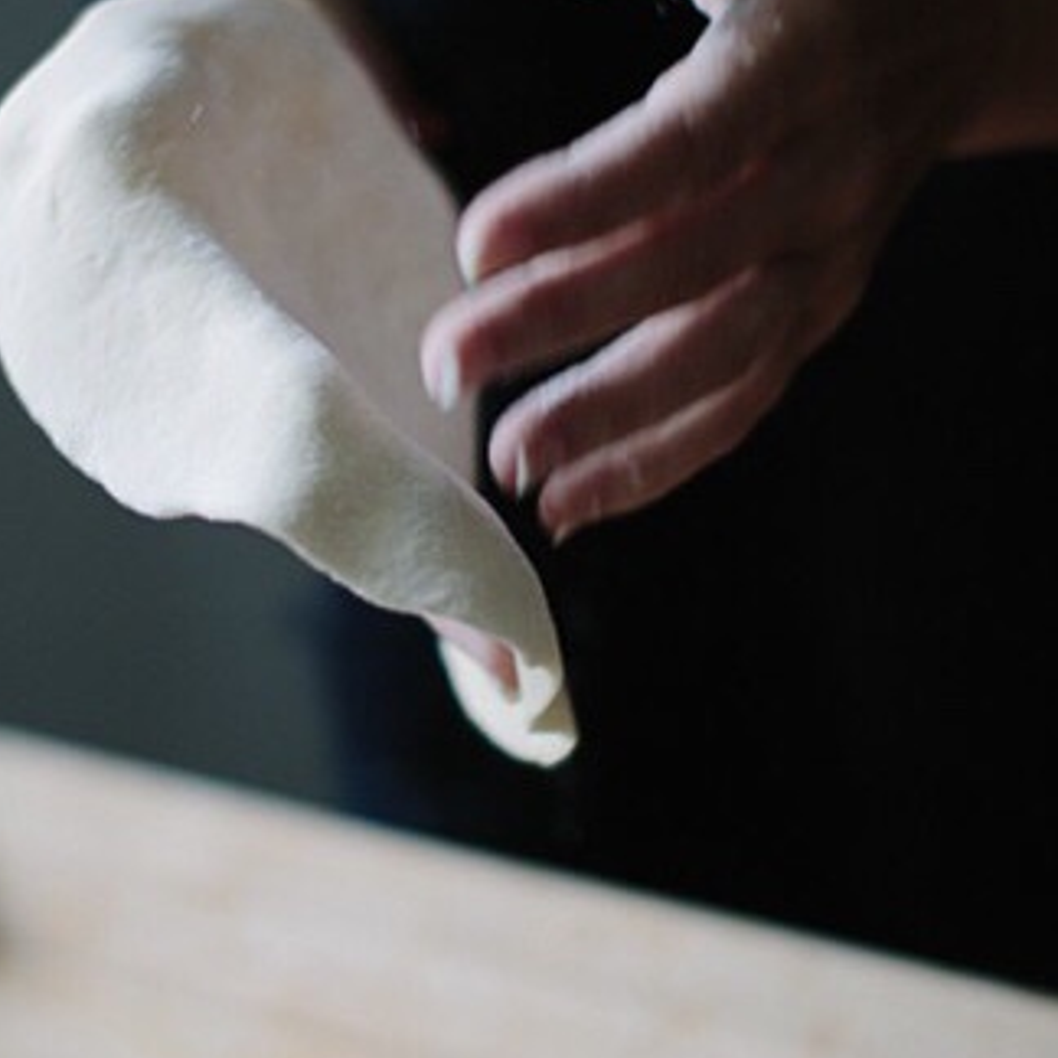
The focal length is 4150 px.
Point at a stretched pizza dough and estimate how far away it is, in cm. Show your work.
Pixel: (256, 308)
Edge pixels: (73, 27), (543, 759)
Span in pixels = √((543 - 73)² + (759 - 27)²) = 870 px
Actual span ≈ 18.0 cm
Distance = focal length × actual span / span in pixels = 4150 × 18.0 / 870 = 85.9 cm
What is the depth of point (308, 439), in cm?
81.6
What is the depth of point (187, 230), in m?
0.853
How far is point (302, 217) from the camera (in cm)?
90.3
